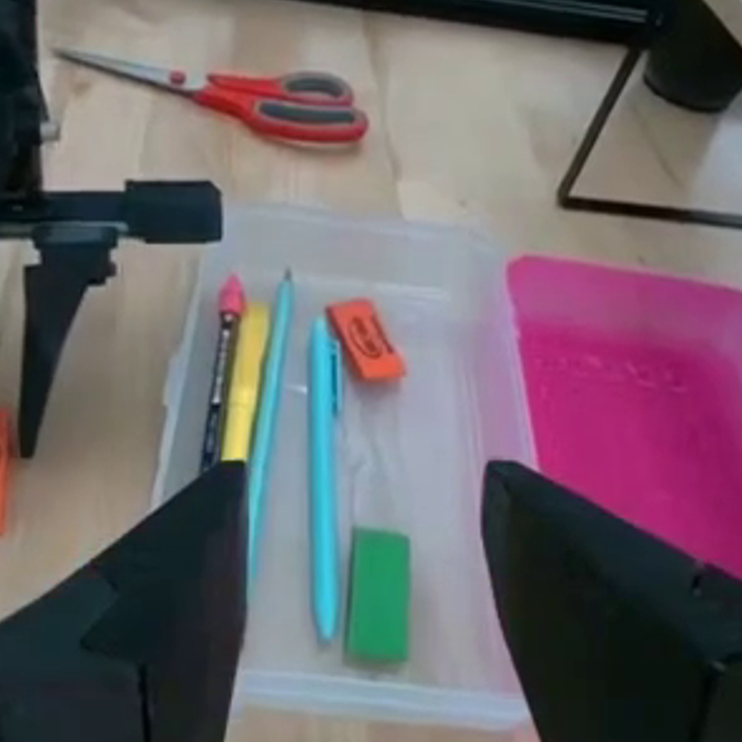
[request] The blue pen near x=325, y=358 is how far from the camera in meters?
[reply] around 0.347 m
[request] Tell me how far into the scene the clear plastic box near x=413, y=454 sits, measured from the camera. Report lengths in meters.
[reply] around 0.333 m
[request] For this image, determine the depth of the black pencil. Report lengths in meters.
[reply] around 0.365 m
